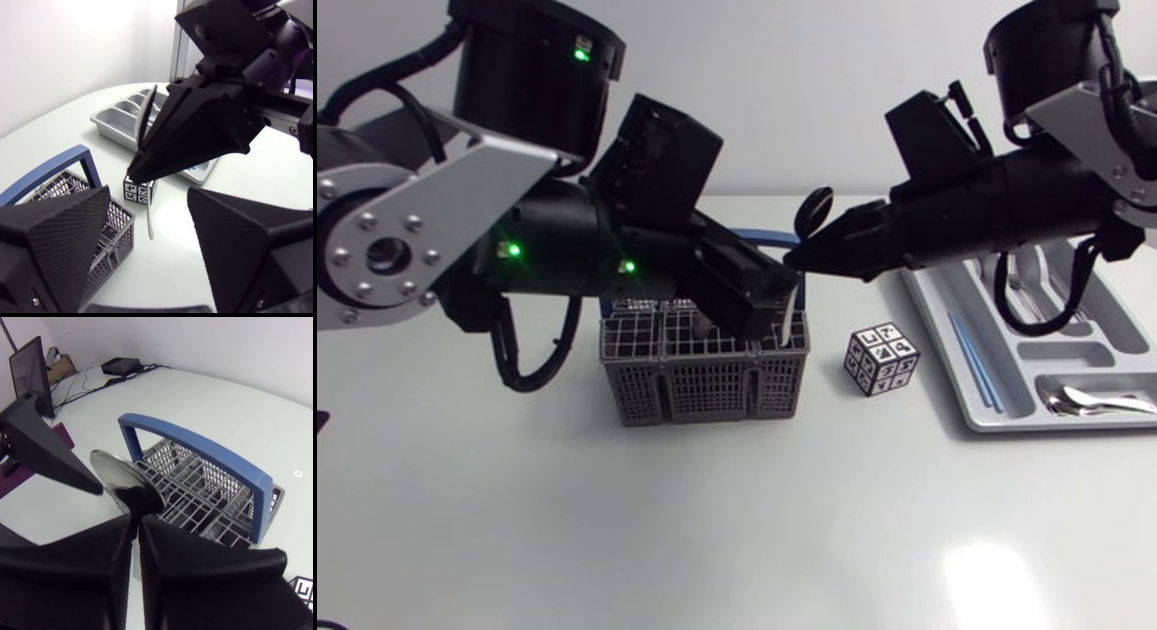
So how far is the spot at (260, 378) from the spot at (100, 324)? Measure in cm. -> Approx. 103.4 cm.
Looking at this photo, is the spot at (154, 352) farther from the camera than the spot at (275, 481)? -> Yes.
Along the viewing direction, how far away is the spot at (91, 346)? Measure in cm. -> Approx. 137.6 cm.
